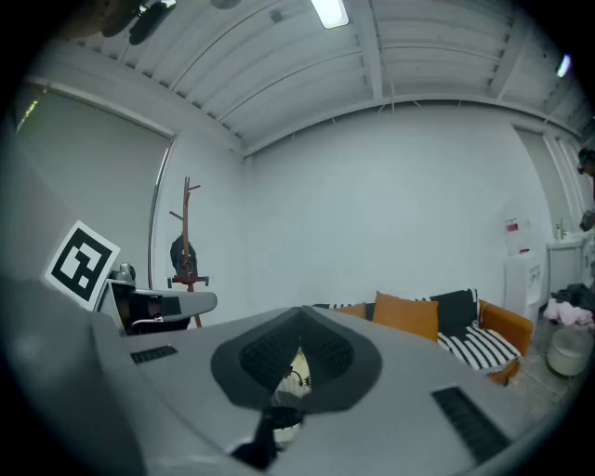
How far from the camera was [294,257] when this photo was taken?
1.452 metres

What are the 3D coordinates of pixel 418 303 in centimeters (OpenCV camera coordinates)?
(87.8, 48.2, 79.5)

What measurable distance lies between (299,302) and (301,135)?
6.698 ft

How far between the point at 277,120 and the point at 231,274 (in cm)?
199.8

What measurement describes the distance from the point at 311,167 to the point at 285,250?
0.978 m

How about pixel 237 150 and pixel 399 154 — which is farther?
pixel 237 150

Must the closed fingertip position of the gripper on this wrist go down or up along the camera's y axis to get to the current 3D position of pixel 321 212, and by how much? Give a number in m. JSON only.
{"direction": "up", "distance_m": 0.313}

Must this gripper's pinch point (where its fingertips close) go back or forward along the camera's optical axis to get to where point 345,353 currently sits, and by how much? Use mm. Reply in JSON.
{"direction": "back", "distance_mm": 54}

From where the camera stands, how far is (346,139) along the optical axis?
1.352 m

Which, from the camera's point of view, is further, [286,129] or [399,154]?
[286,129]

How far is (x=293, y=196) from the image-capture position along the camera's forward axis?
5.064ft

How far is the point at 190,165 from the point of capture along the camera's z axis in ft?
3.757

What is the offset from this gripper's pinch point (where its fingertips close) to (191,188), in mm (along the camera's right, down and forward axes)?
(-726, -391, 673)

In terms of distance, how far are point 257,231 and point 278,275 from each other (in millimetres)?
605

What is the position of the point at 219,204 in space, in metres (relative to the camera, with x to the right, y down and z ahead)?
(-0.913, -0.382, 1.458)

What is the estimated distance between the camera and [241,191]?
1.793 metres

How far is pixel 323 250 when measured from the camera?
1327 millimetres

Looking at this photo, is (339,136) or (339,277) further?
(339,136)

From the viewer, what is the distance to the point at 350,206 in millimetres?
1268

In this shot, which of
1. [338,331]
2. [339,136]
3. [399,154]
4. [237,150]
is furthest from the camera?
[237,150]

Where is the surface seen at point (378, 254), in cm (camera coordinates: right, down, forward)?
(68.4, 13.8, 111.6)

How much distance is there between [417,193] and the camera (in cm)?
100.9

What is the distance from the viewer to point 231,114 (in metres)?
1.315

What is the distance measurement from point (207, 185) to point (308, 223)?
1.187 metres

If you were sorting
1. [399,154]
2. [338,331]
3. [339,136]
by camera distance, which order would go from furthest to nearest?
[339,136]
[399,154]
[338,331]

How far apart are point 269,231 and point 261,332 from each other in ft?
5.260

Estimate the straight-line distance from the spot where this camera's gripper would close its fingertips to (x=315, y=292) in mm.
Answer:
1306
